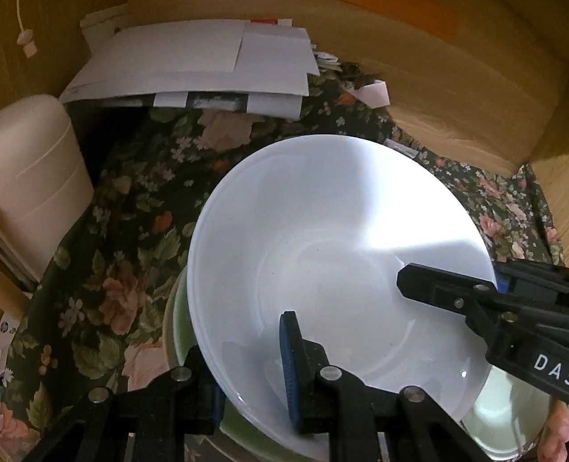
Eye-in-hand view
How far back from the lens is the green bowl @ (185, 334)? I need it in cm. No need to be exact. 11 centimeters
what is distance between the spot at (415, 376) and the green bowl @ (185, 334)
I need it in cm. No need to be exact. 11 centimeters
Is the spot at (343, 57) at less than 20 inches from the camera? yes
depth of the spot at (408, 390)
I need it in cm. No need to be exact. 6 centimeters
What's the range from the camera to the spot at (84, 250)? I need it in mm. 143 millimeters
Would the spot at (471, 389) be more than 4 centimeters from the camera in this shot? yes
